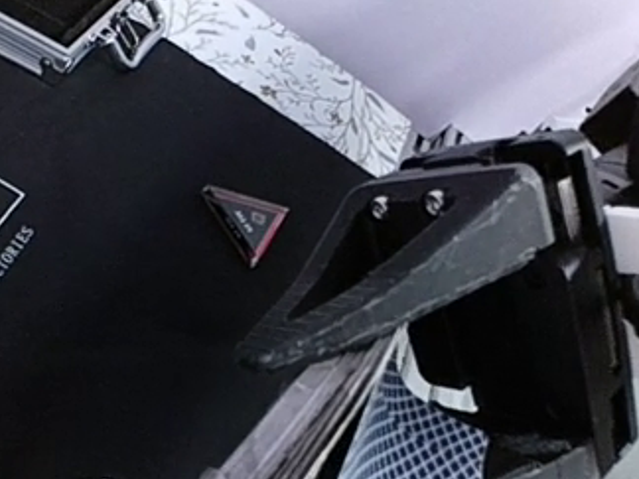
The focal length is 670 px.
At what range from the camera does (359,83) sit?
2.424ft

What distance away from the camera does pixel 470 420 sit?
0.631ft

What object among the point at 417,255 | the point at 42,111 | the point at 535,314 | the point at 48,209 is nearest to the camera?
the point at 417,255

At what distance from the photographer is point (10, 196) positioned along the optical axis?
14.80 inches

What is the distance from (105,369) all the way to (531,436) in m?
0.241

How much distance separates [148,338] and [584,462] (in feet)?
0.874

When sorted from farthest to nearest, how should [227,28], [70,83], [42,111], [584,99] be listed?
[584,99], [227,28], [70,83], [42,111]

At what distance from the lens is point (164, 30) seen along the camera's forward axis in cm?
58.3

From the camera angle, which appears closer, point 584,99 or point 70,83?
point 70,83

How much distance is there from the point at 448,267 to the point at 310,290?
0.035 metres

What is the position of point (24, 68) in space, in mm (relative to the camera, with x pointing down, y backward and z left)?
(-129, -450, 214)

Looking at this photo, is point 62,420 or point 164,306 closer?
point 62,420

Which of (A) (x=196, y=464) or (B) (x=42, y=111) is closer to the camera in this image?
(A) (x=196, y=464)

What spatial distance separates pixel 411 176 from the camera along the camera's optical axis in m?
0.184

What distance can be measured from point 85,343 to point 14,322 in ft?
0.134

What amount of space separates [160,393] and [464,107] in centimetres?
56.3

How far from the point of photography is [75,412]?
31.7 cm

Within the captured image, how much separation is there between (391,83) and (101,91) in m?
0.409

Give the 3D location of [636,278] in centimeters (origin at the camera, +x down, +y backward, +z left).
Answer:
(1.0, -17.2, -8.7)

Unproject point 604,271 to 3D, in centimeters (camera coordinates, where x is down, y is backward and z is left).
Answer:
(0.8, -17.3, -7.8)

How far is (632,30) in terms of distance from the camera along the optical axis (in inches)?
26.77

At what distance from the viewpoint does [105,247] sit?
1.296 ft

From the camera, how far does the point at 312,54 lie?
718mm
